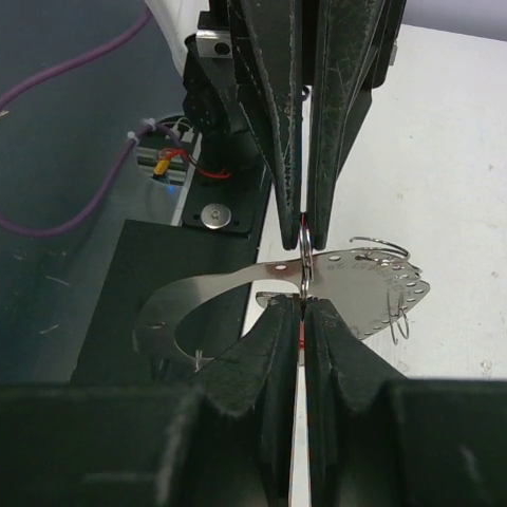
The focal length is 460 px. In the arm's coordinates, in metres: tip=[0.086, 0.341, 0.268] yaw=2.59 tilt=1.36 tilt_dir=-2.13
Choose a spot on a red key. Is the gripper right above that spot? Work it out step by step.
Red key: at (301, 224)
Going straight down, the gripper lands at: (280, 423)
Offset right in the image ~ -0.001 m
Offset up in the image ~ 0.023 m
Image right, in the arm's axes = (cos(yaw), sin(yaw)) = (cos(2.59), sin(2.59)) = (-0.852, 0.524)
Image up, in the arm's axes = (-sin(yaw), cos(yaw)) = (-0.524, -0.852)
Move = offset right * image right + offset up * image up = -0.001 * (-0.852, 0.524) + 0.023 * (-0.524, -0.852) = (-0.011, -0.020) m
Goal = tip + move = (0.086, 0.341) + (-0.011, -0.020) = (0.075, 0.321) m
Distance to move = sqrt((-0.011)**2 + (-0.020)**2) = 0.023 m
Lined up (within 0.02 m)? 0.023 >= 0.02, so no
